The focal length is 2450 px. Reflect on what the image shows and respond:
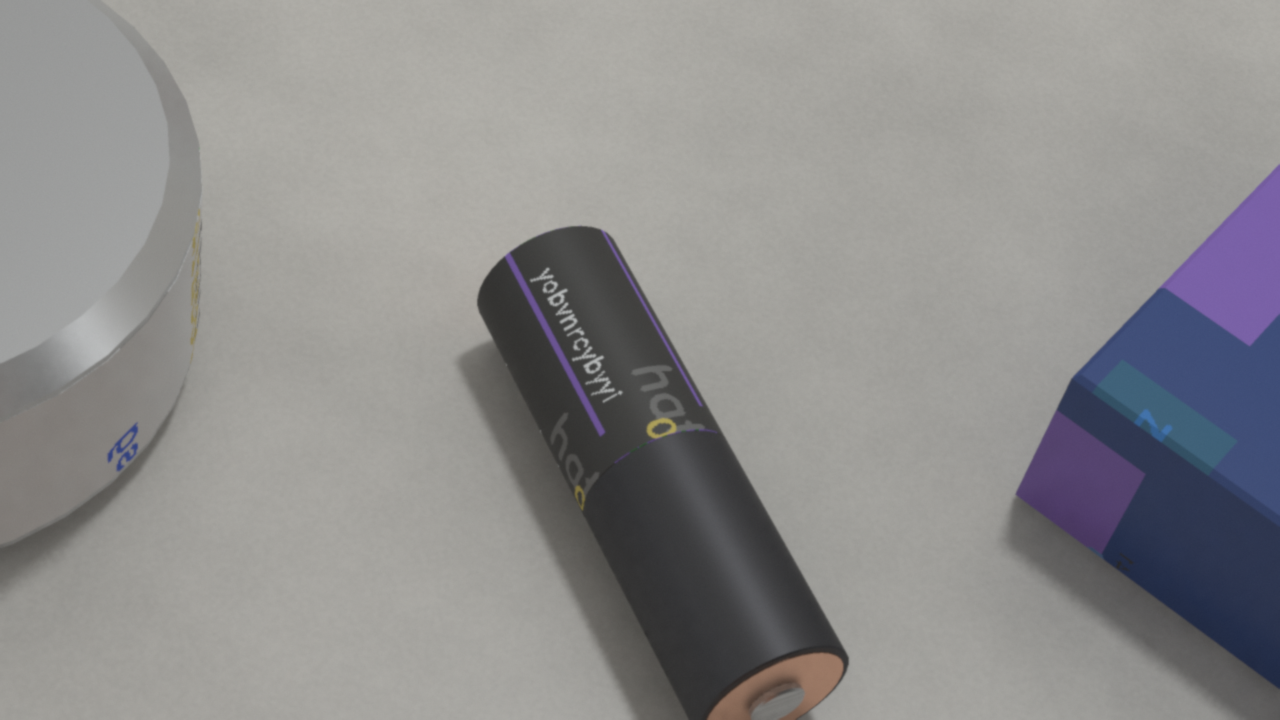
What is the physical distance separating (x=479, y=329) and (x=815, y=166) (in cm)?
6.2

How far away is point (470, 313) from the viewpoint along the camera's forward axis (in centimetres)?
34.3

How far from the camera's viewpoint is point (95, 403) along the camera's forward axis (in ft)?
0.970

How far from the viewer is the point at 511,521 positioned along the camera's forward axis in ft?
1.059

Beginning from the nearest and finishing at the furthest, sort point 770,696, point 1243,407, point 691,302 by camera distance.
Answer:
point 770,696 < point 1243,407 < point 691,302

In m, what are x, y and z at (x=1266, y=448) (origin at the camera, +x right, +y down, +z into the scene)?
(0.080, 0.011, 0.313)

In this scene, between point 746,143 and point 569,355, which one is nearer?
point 569,355

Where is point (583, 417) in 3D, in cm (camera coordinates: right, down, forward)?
(-0.7, 0.7, 31.3)

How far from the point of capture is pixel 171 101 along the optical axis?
1.029 feet

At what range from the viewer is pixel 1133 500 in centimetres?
32.2

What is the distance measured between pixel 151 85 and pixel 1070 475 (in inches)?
5.15

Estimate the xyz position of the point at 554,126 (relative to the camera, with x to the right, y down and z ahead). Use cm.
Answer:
(-1.3, -3.5, 36.7)

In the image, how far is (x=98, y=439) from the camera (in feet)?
0.990

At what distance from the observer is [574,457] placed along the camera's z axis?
31.4 centimetres

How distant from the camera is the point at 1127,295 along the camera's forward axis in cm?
36.4

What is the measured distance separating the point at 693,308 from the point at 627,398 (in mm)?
41

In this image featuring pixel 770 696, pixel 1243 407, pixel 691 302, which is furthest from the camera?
pixel 691 302

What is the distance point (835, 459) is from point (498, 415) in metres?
0.047

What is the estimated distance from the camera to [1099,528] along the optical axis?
33.0 cm

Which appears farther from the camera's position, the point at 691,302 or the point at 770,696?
the point at 691,302

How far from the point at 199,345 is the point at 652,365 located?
2.50 inches

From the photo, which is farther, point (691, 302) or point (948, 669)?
point (691, 302)

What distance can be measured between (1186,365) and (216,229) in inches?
5.30
